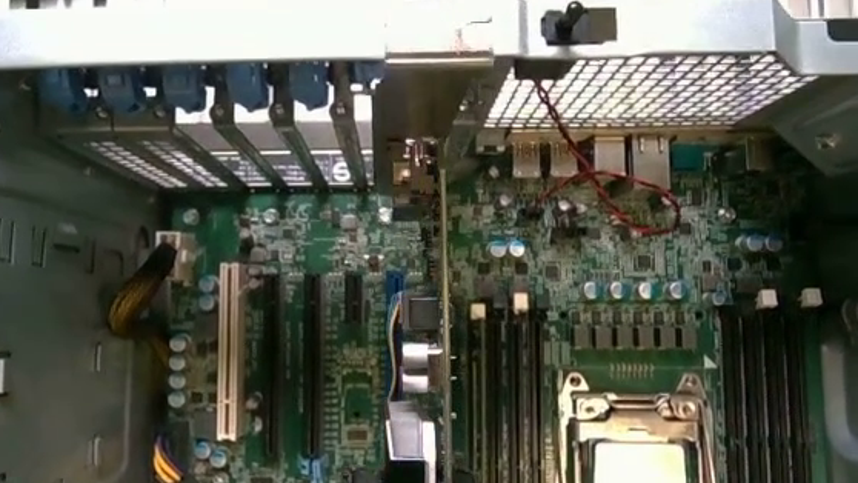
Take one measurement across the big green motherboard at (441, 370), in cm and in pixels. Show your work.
True size ≈ 31.5 cm
Edge pixels: (171, 370), (814, 370)
Apparent size = 814 - 171 = 643 px
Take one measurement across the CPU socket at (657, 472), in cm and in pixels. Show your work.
True size ≈ 7.3 cm
Edge pixels: (562, 471), (717, 473)
Apparent size = √((717 - 562)² + (473 - 471)²) = 155 px
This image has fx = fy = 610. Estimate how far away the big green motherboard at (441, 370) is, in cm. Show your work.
Distance from the camera = focal length · true size / apparent size = 610 · 31.5 / 643 = 29.9 cm
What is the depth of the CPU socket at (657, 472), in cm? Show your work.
Distance from the camera = focal length · true size / apparent size = 610 · 7.3 / 155 = 28.7 cm
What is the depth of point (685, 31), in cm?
15.6
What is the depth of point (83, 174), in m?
0.242
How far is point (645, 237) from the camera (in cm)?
30.1
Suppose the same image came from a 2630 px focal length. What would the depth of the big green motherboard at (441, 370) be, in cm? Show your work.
Distance from the camera = focal length · true size / apparent size = 2630 · 31.5 / 643 = 128.8 cm
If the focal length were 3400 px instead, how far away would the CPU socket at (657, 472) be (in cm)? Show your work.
Distance from the camera = focal length · true size / apparent size = 3400 · 7.3 / 155 = 160.1 cm
